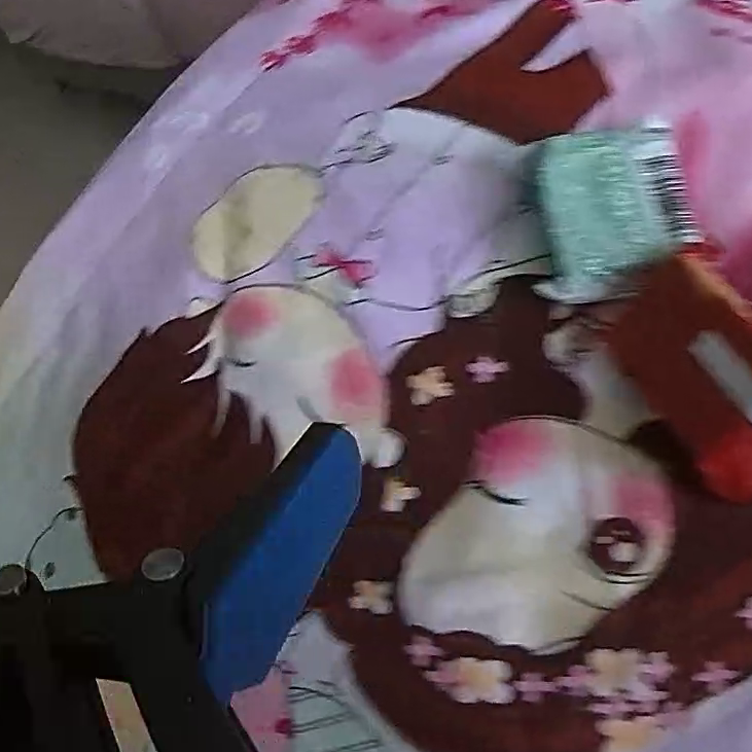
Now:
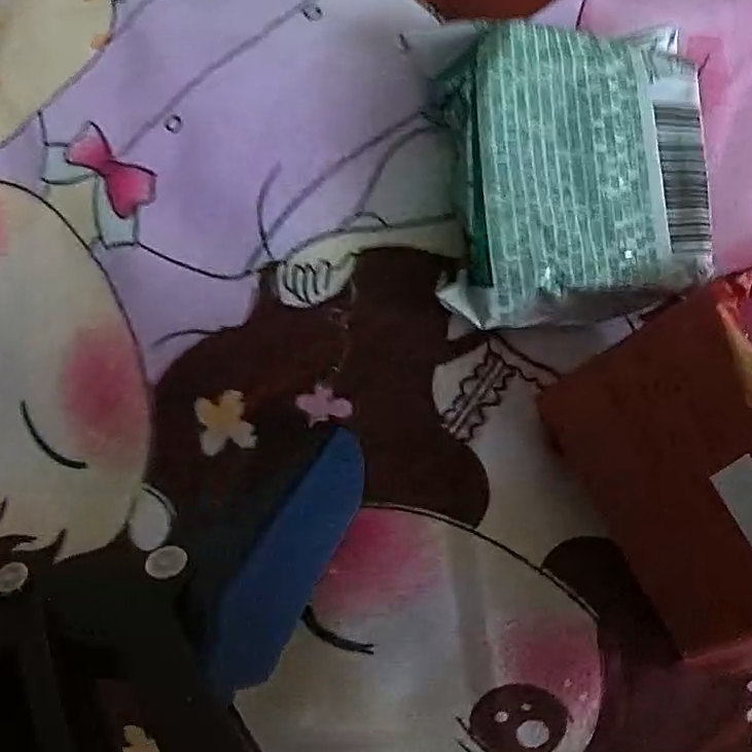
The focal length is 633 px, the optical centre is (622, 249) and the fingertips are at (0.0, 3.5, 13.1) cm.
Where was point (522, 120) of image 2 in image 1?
[567, 189]
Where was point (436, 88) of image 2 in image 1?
[527, 185]
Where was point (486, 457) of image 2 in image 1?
[585, 380]
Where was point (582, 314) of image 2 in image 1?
[627, 286]
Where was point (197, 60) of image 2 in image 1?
[380, 198]
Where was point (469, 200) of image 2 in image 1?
[548, 236]
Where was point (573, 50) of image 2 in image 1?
[588, 143]
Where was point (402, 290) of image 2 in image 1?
[524, 297]
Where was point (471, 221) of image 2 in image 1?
[553, 249]
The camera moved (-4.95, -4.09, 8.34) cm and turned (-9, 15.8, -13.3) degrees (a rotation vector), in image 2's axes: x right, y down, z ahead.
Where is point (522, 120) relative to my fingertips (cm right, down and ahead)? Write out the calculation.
Match in image 1: (567, 189)
Lens distortion: small
Corrected for the turn = (567, 189) rotated by (9, -15.8, 13.3) degrees = (408, 46)
Parallax in x = 408 - 522 = -114 px
Pixels from centre = 408 - 622 = -214 px
Depth = (focal length × move right - pixels from centre × move ahead) / parallax = (633 × (-4.95) - (-214) × 8.34) / (-114) = (-3133.35 - (-1784.76)) / (-114) = -1348.59 / (-114) = 11.8 cm
Right of the camera = (x - centre x) × depth / focal length = (522 - 622) × 11.8 / 633 = -1.9 cm
Down from the camera = (y - centre y) × depth / focal length = (120 - 249) × 11.8 / 633 = -2.4 cm
From the fingertips = (right, down, depth) - fingertips = (-1.9, -2.4, 11.8) - (0.0, 3.5, 13.1) = (-1.9, -5.9, -1.3) cm
Between the fingers? no
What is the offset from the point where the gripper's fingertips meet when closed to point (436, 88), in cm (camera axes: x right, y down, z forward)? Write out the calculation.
Match in image 1: (527, 185)
Lens distortion: too large to triangulate
Depth by eye ≈ 13.4 cm
Right of the camera ≈ -4.2 cm
Down from the camera ≈ -3.6 cm
From the fingertips = (right, down, depth) - fingertips = (-4.2, -3.6, 13.4) - (0.0, 3.5, 13.1) = (-4.2, -7.1, 0.3) cm
Between the fingers? no
